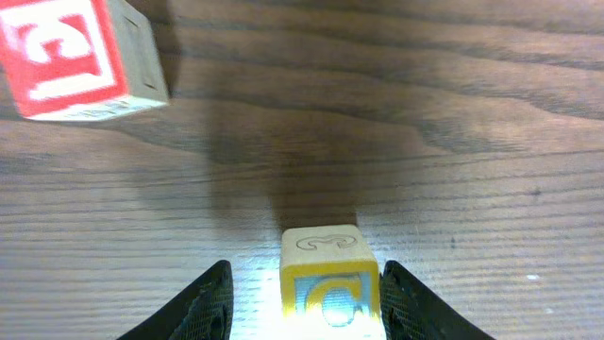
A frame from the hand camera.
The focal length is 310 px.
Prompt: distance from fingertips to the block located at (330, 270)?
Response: 1.2 centimeters

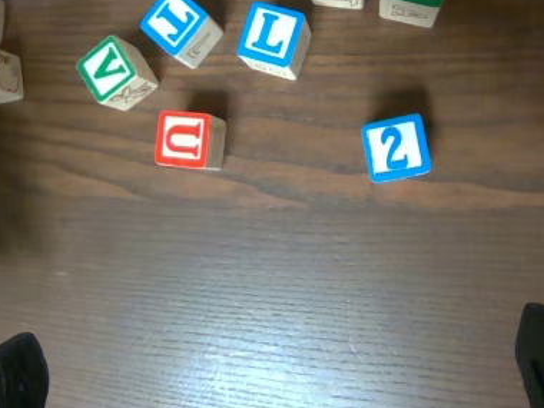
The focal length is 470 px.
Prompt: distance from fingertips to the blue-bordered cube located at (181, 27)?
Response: 20.7 centimeters

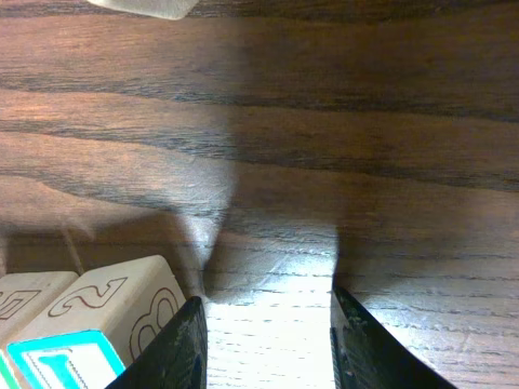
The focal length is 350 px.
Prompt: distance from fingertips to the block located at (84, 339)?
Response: 4.2 centimeters

